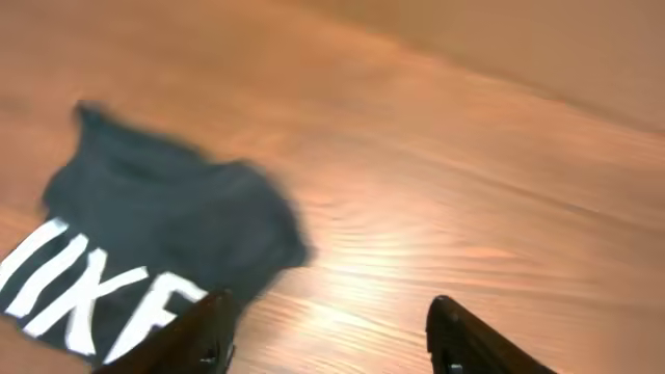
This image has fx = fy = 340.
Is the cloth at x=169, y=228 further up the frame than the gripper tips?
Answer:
Yes
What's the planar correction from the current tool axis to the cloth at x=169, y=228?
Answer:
182 millimetres to the left; 133 millimetres down
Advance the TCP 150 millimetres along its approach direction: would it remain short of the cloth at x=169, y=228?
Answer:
Yes
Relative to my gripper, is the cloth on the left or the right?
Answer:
left
